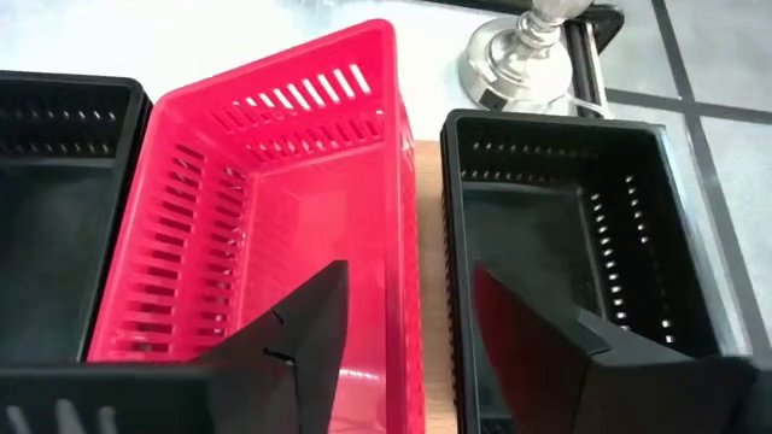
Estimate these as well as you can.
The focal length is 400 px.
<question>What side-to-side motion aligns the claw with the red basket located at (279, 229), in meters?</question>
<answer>left 0.070 m</answer>
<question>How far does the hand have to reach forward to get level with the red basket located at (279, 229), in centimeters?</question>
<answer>10.4 cm</answer>
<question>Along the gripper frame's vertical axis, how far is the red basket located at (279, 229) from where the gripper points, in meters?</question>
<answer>down 0.025 m</answer>
